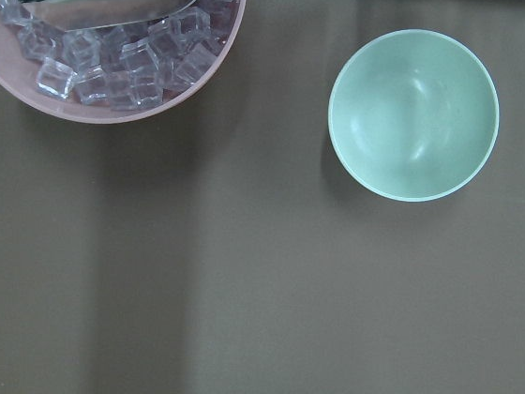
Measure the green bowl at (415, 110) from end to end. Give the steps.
True span ~ 13.6 cm
Edges: (413, 30), (413, 201)
Span in the image = 201 - 30 = 171 px
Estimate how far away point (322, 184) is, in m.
0.40
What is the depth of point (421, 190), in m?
0.36
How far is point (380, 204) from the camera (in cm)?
39.9
